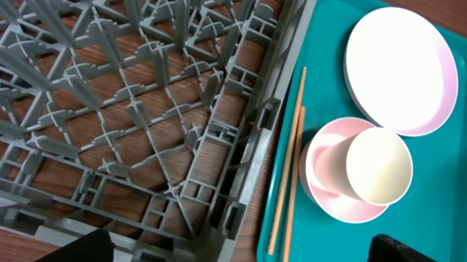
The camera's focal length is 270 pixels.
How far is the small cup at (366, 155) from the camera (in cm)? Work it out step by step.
True size ≈ 7.3 cm
Opposite edges: (355, 198), (375, 127)
Size in the image = √((375 − 355)² + (198 − 127)²) = 74 px
Distance = focal length × true size / size in the image = 270 × 7.3 / 74 = 26.6 cm
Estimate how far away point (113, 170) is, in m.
0.220
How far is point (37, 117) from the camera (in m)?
0.271
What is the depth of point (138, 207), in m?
0.288
